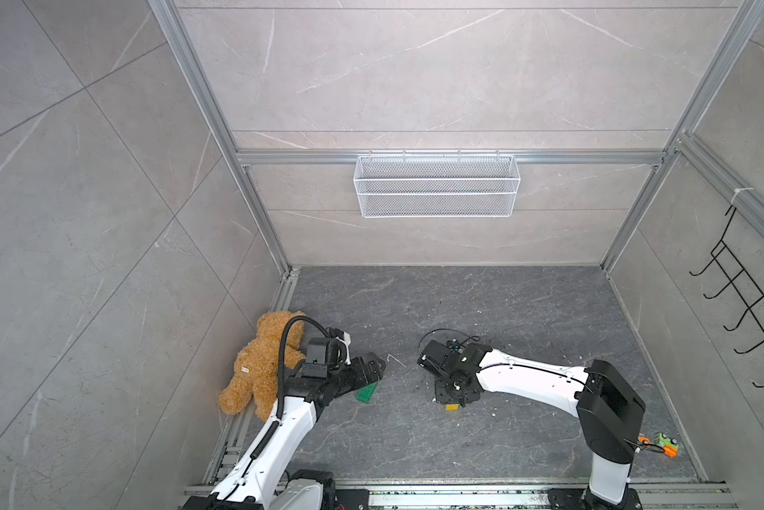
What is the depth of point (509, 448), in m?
0.84
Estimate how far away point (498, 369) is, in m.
0.58
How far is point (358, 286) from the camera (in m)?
1.18
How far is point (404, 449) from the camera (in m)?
0.84
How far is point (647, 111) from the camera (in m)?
0.86
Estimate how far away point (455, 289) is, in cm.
116.5
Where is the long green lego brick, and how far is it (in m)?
(365, 393), 0.906 m
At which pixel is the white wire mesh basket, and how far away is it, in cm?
(382, 192), 95.6 cm
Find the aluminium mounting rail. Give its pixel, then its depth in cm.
(689, 506), 76.6 cm
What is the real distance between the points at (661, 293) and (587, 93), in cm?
60.3
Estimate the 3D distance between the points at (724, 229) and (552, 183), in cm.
43.5
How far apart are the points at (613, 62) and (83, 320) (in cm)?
116.5
